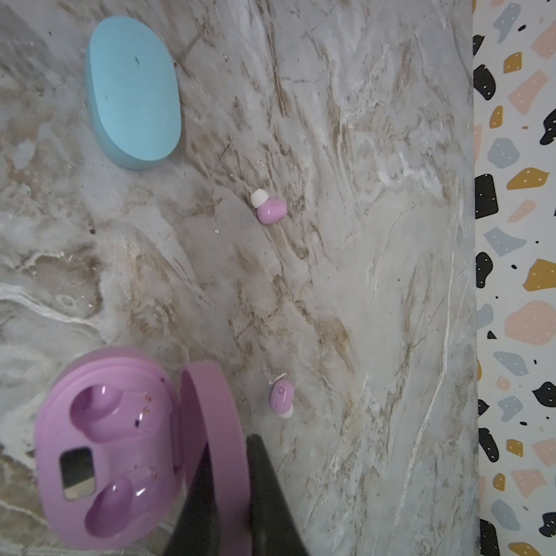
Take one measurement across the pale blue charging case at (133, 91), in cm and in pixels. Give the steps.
Actual size ≈ 4.2 cm
Edges: (87, 97), (177, 86)
Size in pixels = sqrt((177 - 87)^2 + (97 - 86)^2) = 91 px
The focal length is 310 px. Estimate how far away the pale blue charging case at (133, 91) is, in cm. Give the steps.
Depth = focal length * actual size / size in pixels = 310 * 4.2 / 91 = 14.3 cm
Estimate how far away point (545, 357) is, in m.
0.42
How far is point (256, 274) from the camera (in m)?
0.22
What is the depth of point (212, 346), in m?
0.20
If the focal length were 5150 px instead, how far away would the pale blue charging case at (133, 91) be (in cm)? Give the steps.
Depth = focal length * actual size / size in pixels = 5150 * 4.2 / 91 = 237.7 cm
